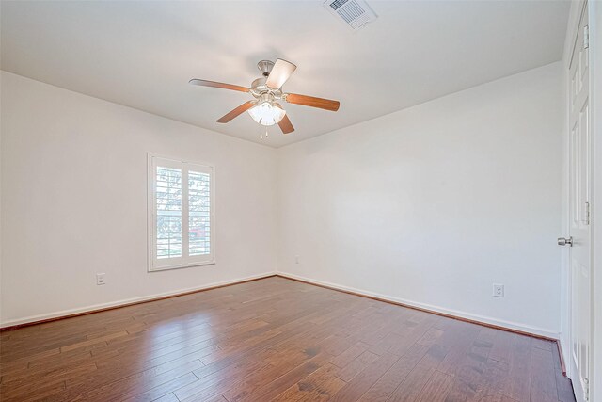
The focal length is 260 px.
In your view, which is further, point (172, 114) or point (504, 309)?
point (172, 114)

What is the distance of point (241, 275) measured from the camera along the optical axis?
451cm

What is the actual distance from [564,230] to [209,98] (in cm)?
363

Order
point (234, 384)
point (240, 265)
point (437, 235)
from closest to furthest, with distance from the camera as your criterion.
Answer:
point (234, 384)
point (437, 235)
point (240, 265)

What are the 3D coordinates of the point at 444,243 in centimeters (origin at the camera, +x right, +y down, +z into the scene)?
(164, 49, 299)

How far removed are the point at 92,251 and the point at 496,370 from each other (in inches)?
160

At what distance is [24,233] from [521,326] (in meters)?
4.97

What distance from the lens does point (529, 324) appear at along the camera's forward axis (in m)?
2.44

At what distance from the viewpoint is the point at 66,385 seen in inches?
67.4

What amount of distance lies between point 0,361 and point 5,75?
2.60 meters

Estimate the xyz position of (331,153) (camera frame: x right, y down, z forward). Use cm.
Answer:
(50, -77, 427)

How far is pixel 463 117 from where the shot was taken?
2.90 metres

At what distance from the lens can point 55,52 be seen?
225 cm

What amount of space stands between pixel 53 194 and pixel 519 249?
4.83m

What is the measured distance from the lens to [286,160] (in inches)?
198

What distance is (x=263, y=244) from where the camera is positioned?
193 inches

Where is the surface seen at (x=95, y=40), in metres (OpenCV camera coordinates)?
(-1.65, -1.29, 2.09)

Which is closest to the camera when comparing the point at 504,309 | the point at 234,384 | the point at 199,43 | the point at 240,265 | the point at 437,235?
the point at 234,384

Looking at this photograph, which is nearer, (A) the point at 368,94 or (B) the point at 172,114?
(A) the point at 368,94

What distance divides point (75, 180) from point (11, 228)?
704mm

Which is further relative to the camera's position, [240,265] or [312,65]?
[240,265]

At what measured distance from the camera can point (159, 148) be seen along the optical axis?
363 centimetres

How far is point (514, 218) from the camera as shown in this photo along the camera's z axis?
100 inches
